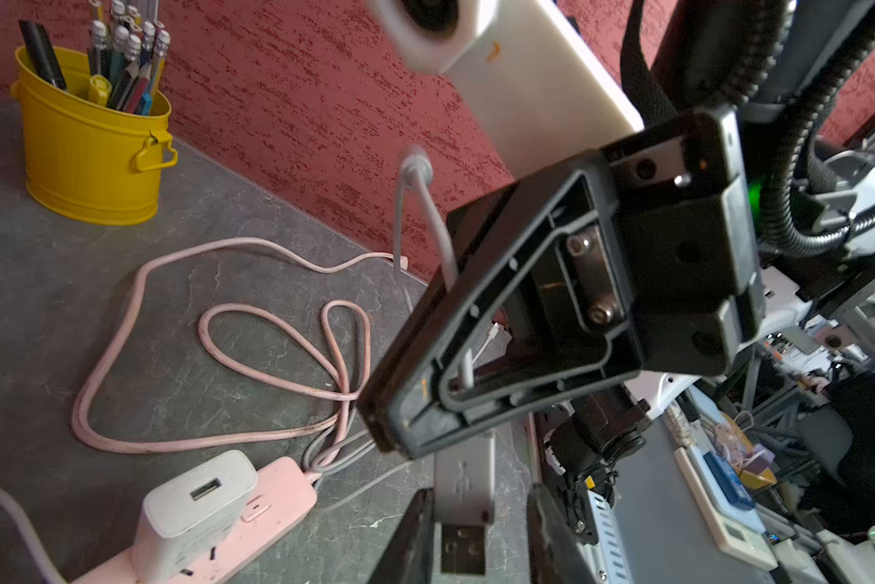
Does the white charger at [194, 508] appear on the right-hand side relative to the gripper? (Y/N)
N.

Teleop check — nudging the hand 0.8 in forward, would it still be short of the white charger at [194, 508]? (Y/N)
Y.

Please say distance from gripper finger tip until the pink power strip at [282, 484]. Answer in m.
Approximately 0.232 m.

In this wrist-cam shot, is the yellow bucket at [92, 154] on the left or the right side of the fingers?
Left.

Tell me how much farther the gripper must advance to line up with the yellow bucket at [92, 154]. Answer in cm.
Approximately 27.0 cm.

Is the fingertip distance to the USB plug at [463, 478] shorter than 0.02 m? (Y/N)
Y.

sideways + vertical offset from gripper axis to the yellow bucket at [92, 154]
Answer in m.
0.346 m to the left, then 0.062 m up.

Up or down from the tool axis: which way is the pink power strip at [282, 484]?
Down.

